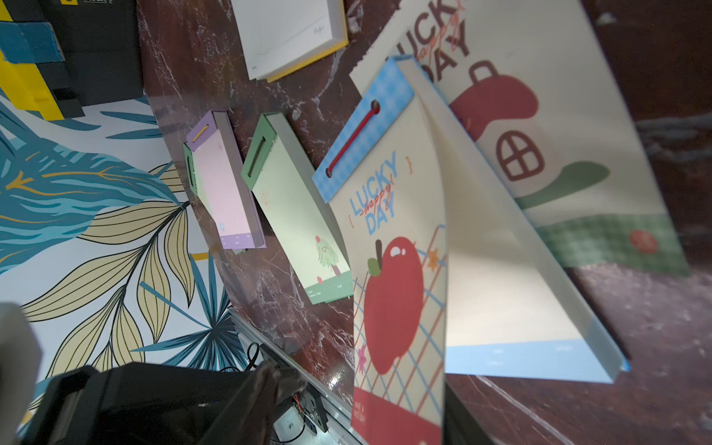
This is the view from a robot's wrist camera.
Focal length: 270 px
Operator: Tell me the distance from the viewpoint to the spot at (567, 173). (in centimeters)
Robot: 10.1 centimeters.
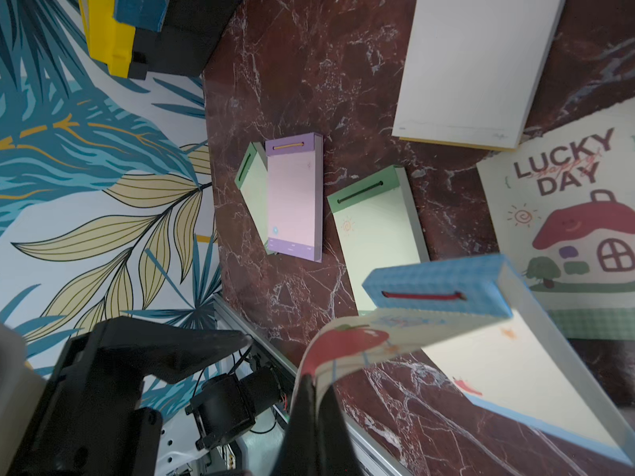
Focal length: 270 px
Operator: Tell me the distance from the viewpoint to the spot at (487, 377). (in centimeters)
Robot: 16.3 centimeters.
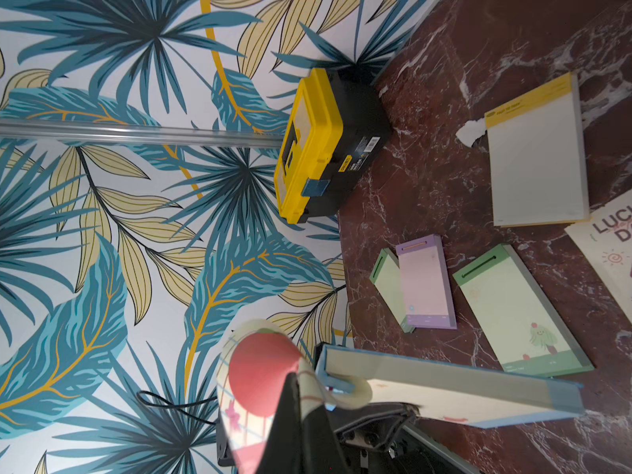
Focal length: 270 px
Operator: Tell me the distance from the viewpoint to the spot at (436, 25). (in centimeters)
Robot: 46.4 centimeters.
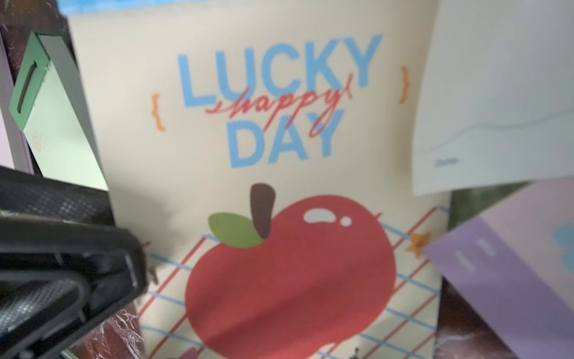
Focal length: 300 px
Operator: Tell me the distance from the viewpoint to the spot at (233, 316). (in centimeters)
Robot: 8.5 centimeters.
